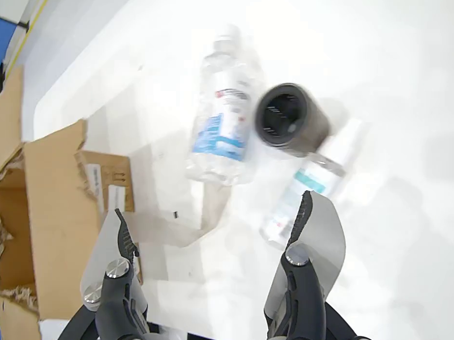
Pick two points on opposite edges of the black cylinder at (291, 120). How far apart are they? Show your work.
Physical span ≈ 5.0 cm
Edges: (268, 144), (313, 99)
Apparent span = √((313 - 268)² + (144 - 99)²) = 64 px
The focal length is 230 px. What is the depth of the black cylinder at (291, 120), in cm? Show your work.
Depth = focal length × physical span / apparent span = 230 × 5.0 / 64 = 18.0 cm
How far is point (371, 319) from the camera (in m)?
0.214
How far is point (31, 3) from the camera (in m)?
2.582
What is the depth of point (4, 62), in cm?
329.8
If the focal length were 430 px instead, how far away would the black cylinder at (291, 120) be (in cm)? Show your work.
Depth = focal length × physical span / apparent span = 430 × 5.0 / 64 = 33.6 cm
